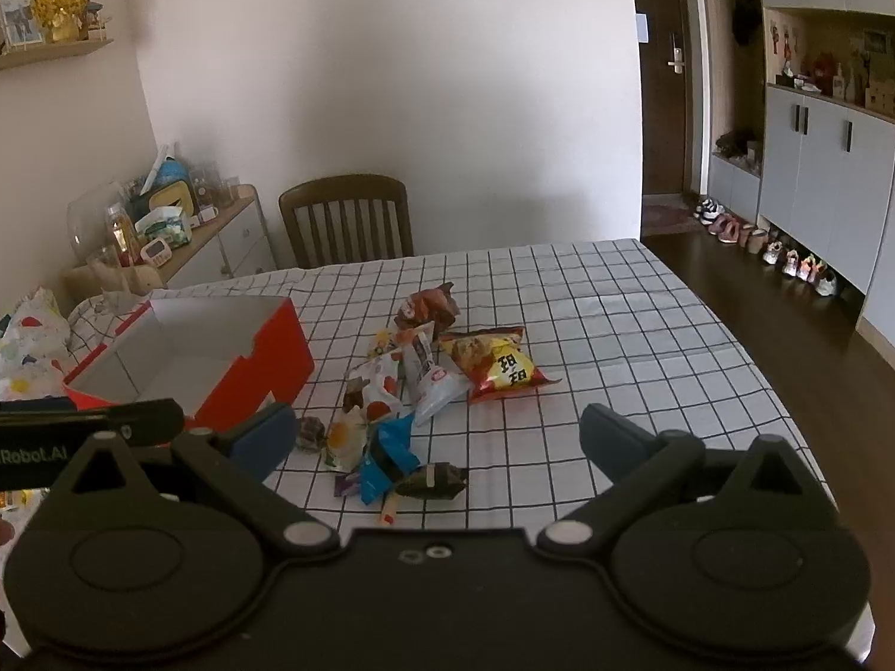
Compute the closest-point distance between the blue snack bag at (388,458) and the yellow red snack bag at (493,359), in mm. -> Approximately 61 mm
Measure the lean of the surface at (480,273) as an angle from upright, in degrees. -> Approximately 90°
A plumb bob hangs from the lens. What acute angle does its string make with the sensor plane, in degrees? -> Approximately 35°
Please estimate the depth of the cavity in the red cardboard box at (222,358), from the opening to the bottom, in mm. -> Approximately 98 mm
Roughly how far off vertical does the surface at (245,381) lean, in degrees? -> Approximately 4°
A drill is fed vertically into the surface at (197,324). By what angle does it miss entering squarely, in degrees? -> Approximately 86°
